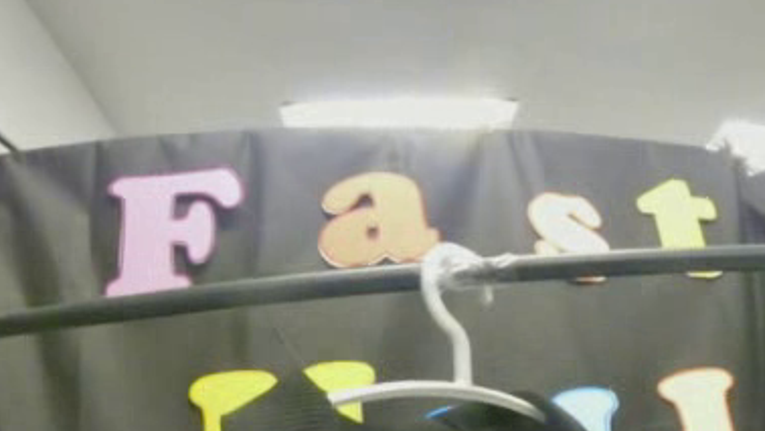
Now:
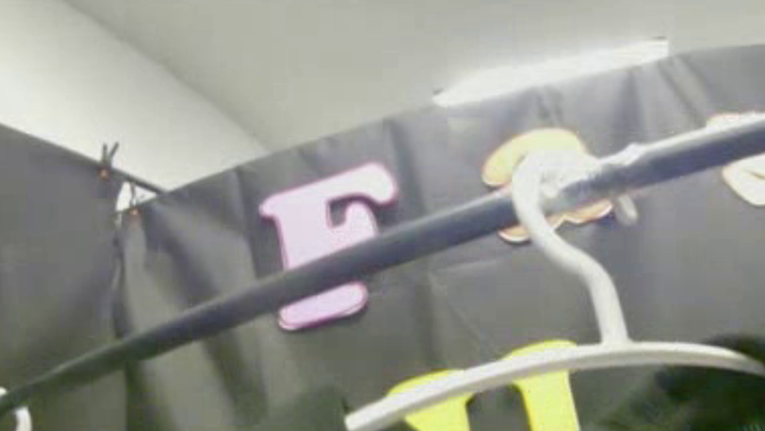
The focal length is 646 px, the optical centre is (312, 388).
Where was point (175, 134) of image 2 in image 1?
[33, 93]
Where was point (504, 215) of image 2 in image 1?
[410, 281]
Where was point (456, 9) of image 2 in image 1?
[337, 35]
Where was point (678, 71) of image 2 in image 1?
[525, 146]
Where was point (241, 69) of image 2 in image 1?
[117, 44]
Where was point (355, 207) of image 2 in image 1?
[199, 205]
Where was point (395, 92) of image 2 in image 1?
[250, 100]
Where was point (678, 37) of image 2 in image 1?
[530, 107]
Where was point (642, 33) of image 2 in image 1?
[492, 91]
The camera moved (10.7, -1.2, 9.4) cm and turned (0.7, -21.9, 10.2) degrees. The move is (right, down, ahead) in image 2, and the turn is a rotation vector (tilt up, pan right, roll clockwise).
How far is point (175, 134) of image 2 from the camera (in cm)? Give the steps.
In image 1: (33, 93)
Lens distortion: too large to triangulate
Depth by eye ~ 206.5 cm
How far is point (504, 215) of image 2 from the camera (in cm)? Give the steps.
In image 1: (410, 281)
Lens distortion: too large to triangulate
Depth by eye ~ 27.8 cm
